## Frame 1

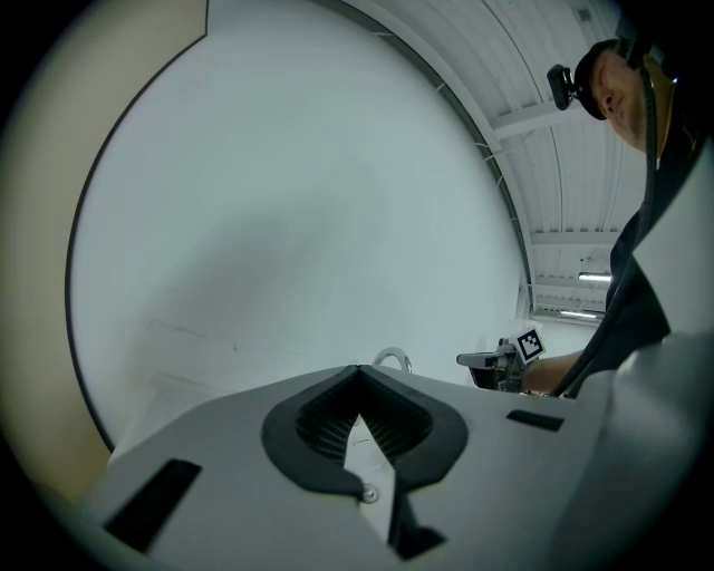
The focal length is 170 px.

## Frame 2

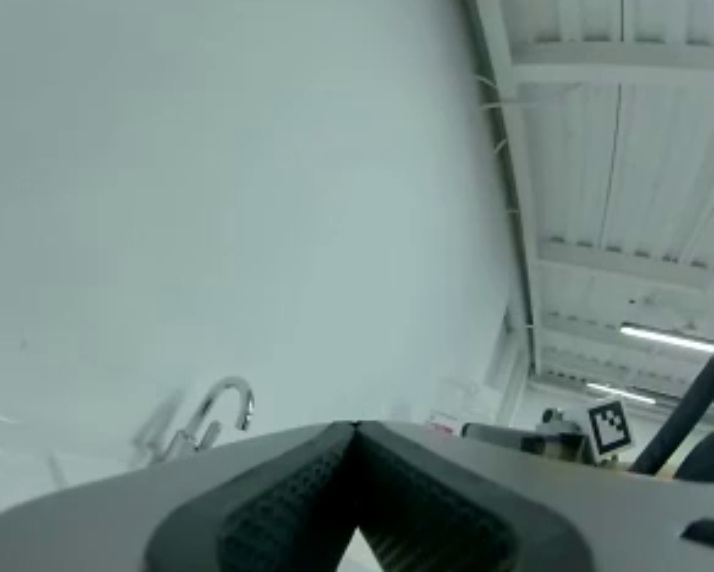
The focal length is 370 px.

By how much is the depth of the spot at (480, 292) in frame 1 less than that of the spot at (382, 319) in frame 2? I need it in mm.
353 mm.
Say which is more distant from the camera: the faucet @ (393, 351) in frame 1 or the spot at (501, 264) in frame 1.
The spot at (501, 264) in frame 1.
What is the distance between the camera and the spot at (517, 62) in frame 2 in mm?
1548 mm.
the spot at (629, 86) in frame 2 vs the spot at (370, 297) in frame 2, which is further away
The spot at (629, 86) in frame 2.
